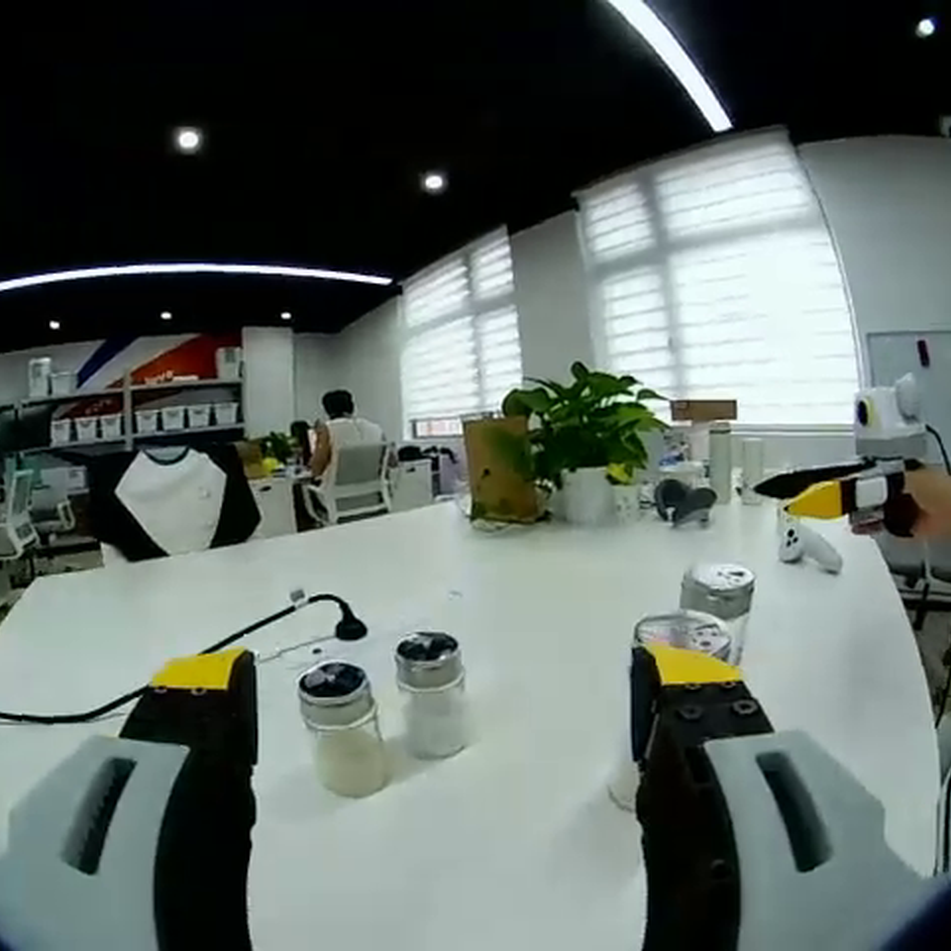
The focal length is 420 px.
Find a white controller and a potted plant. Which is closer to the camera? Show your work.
White controller: at (797, 539), depth ≈ 47.3 cm
Potted plant: at (589, 424), depth ≈ 85.9 cm
Compare the depths: 47.3 < 85.9
Closer to the camera: white controller
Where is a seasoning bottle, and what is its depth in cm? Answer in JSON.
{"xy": [335, 692], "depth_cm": 20.5}
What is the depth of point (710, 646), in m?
0.15
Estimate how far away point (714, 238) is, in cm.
177.9
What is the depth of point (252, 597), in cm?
56.6
